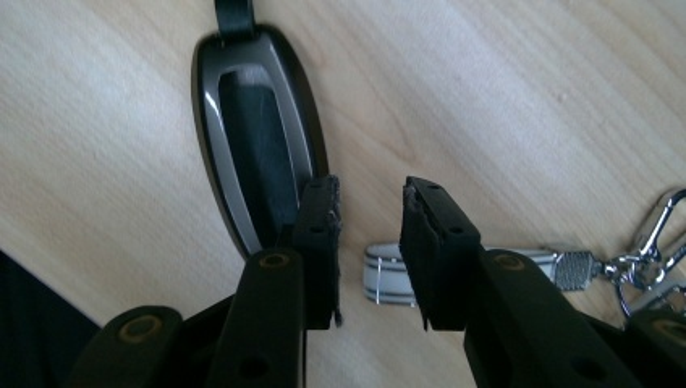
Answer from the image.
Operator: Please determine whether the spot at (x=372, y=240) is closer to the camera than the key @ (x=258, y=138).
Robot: No.
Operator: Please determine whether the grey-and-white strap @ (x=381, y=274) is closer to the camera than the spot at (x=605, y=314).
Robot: Yes.
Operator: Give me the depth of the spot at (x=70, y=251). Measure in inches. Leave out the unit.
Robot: 5.3
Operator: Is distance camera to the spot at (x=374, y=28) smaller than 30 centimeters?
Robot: Yes.
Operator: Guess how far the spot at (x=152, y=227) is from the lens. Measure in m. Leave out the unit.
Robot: 0.134
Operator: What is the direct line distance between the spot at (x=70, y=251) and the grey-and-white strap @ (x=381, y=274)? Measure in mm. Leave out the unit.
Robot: 118
